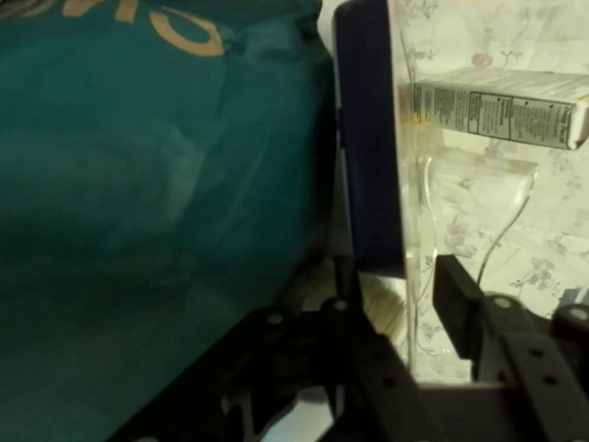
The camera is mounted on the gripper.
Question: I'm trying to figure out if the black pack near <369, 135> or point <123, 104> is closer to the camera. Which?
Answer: point <123, 104>

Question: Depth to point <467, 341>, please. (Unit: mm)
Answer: ~133 millimetres

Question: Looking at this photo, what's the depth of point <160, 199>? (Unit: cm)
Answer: ~12.0 centimetres

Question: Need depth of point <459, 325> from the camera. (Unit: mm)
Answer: ~138 millimetres

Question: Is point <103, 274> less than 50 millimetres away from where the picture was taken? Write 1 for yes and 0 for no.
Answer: 0

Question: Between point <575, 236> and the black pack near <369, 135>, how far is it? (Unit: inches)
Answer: ~20.9 inches

